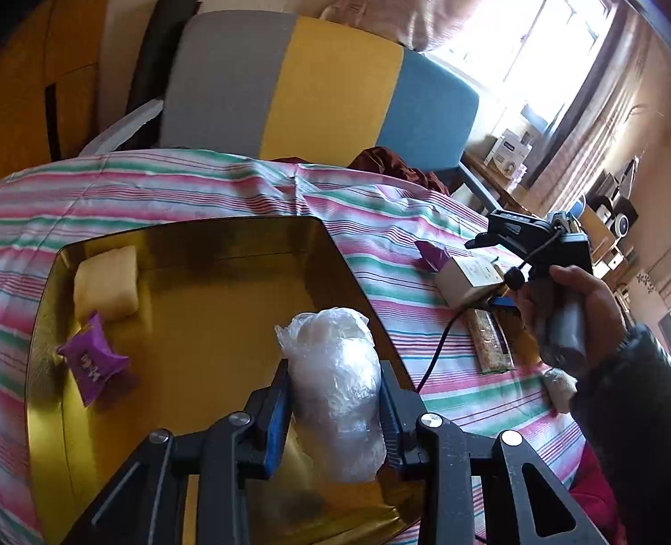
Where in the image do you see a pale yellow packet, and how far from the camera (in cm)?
(108, 282), 17.3 cm

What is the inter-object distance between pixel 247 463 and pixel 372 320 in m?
0.165

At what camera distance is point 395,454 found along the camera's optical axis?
0.065m

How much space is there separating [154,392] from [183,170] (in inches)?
13.26

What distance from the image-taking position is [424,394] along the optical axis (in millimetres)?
235

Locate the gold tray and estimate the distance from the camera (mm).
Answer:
(193, 237), 237 mm

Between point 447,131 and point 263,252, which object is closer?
point 263,252

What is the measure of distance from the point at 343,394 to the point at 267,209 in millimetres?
290

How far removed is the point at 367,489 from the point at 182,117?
1.035 metres

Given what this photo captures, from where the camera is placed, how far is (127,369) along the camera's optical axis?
16.6 centimetres

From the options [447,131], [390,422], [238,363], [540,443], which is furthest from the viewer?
[447,131]

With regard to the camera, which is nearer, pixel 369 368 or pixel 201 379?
pixel 369 368

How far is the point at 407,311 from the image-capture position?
307mm

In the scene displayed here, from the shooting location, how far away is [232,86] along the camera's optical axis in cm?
68.5

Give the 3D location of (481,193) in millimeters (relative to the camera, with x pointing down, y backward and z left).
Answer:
(-298, -877, -533)

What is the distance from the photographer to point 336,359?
0.098 m

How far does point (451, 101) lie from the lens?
32.54 inches

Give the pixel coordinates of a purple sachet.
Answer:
(93, 362)

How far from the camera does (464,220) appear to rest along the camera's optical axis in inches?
20.52

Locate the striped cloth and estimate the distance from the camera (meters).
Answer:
(180,183), 0.339 meters

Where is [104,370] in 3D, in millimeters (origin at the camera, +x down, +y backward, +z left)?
(68, -138, 171)
